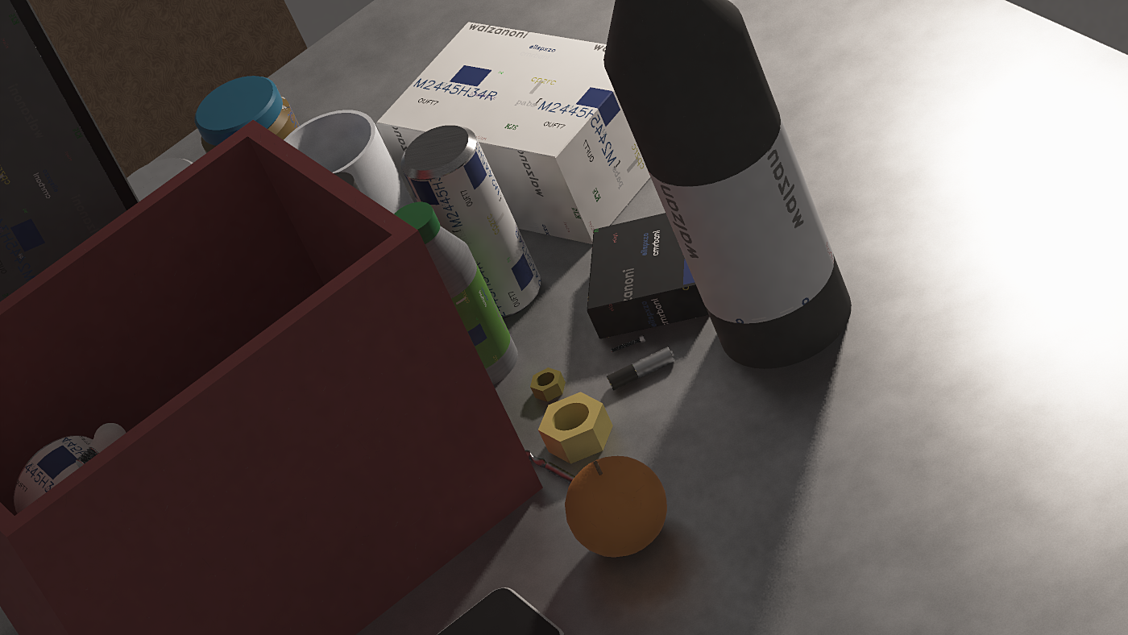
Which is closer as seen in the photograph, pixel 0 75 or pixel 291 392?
pixel 291 392

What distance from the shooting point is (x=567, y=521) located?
1.995 m

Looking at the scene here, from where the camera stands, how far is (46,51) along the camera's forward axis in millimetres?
2065

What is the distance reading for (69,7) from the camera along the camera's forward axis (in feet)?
13.172

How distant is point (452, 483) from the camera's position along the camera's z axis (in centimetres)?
203.4

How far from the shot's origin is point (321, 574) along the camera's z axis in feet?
6.569

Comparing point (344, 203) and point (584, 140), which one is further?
point (584, 140)

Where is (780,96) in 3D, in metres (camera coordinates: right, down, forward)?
(0.151, -0.154, 2.300)

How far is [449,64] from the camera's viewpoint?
91.44 inches

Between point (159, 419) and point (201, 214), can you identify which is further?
point (201, 214)

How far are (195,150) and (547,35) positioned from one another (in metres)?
0.338

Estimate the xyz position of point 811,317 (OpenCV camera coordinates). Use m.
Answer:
(0.155, 0.000, 2.068)

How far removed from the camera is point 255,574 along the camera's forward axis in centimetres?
197.3

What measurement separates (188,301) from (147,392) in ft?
0.213

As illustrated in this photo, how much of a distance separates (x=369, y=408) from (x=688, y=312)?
26.9cm

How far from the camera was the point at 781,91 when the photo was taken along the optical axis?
90.67 inches

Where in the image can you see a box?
[640, 278]

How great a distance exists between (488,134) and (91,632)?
1.635 feet
